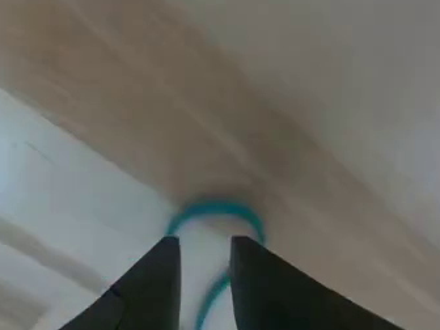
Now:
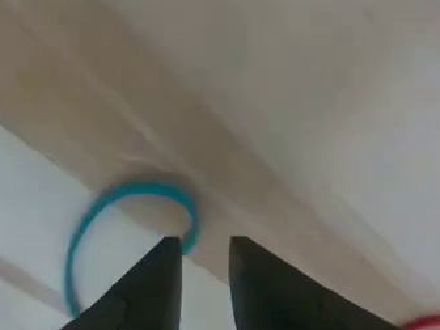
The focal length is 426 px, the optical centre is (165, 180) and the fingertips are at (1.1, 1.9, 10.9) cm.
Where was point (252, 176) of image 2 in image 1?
[335, 185]
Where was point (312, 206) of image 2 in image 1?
[401, 213]
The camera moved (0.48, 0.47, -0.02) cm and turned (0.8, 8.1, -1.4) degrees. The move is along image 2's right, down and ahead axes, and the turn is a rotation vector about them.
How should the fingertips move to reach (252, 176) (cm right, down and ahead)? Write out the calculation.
In image 1: (335, 185)
Lens distortion: small
Corrected for the turn = (335, 185) rotated by (-0.8, -8.1, 1.4) degrees = (268, 194)
Parallax in y = 194 - 176 = 18 px
Pixels from centre = 194 - 180 = 14 px
Depth = (focal length × move down - pixels from centre × move ahead) / parallax = (426 × 0.47 - 14 × (-0.02)) / 18 = (200.22 - (-0.28)) / 18 = 200.5 / 18 = 11.1 cm
Right of the camera = (x - centre x) × depth / focal length = (252 - 165) × 11.1 / 426 = 2.3 cm
Down from the camera = (y - centre y) × depth / focal length = (176 - 180) × 11.1 / 426 = -0.1 cm
Offset = (right, down, depth) - fingertips = (2.3, -0.1, 11.1) - (1.1, 1.9, 10.9) = (1.2, -2.0, 0.2) cm
Is that point where the fingertips would close? maybe
